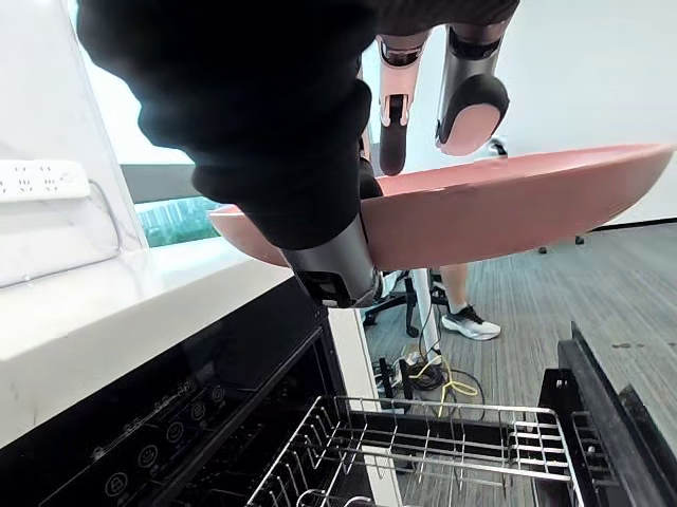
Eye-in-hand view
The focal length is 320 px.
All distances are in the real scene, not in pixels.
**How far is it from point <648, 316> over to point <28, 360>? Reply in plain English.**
233.9 cm

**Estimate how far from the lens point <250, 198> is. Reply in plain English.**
Roughly 6.4 cm.

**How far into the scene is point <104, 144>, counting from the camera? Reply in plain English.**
Approximately 64.1 cm.

